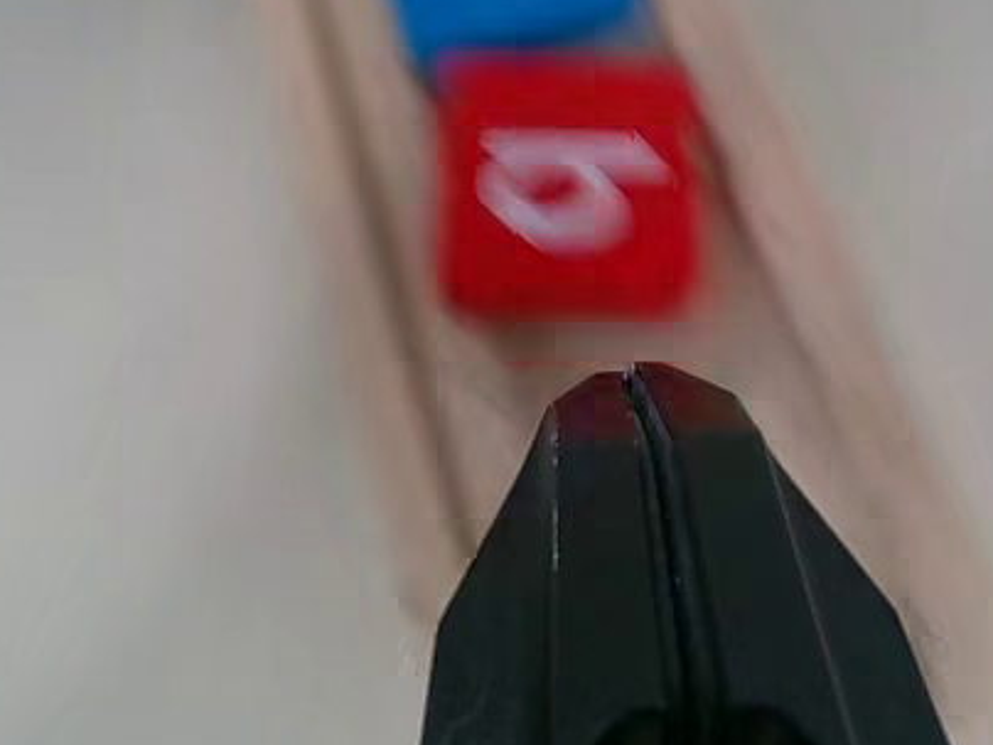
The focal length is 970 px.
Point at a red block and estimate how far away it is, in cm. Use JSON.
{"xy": [571, 185], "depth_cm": 11.1}
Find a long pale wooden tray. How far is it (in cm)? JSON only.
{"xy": [782, 333], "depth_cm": 11.8}
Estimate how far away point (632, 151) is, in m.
0.112
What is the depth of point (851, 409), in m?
0.114
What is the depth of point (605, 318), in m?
0.115
